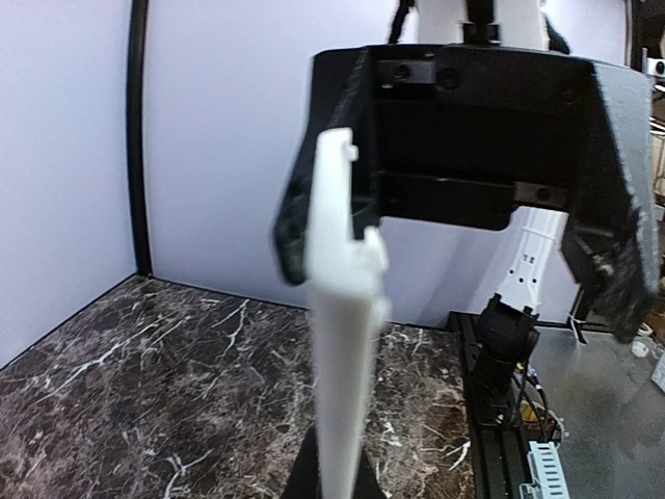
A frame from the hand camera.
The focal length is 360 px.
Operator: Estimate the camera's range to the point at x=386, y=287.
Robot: I'd estimate 720 mm.
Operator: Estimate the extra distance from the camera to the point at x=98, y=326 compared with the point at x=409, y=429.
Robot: It's 140 mm deeper.
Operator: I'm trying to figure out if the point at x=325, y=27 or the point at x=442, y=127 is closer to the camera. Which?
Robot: Should be the point at x=442, y=127.
